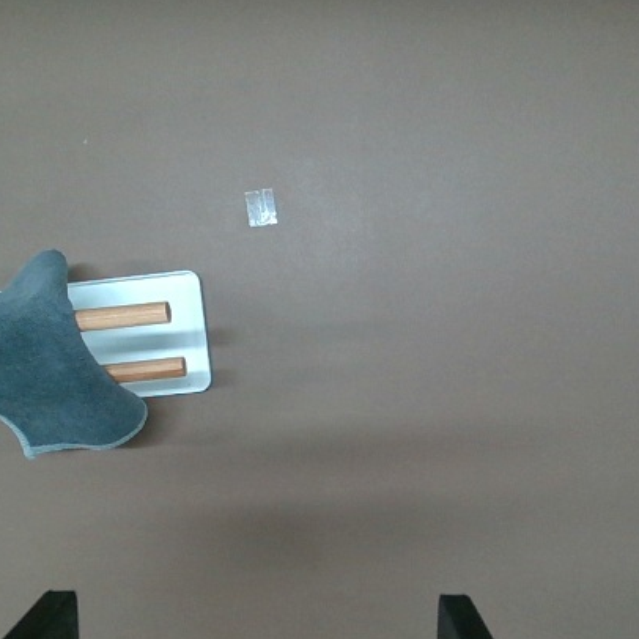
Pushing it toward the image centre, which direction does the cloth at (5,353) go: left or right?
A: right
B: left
A
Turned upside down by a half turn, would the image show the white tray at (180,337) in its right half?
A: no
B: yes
B
